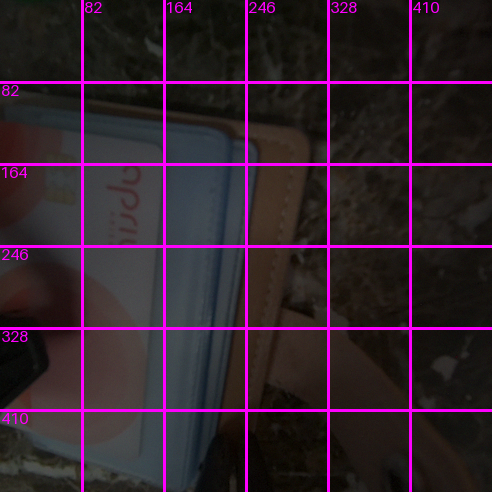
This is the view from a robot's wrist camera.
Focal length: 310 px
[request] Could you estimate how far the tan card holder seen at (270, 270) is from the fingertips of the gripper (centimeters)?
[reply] around 5.3 centimetres
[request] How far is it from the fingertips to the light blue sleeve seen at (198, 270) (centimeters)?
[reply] around 5.4 centimetres
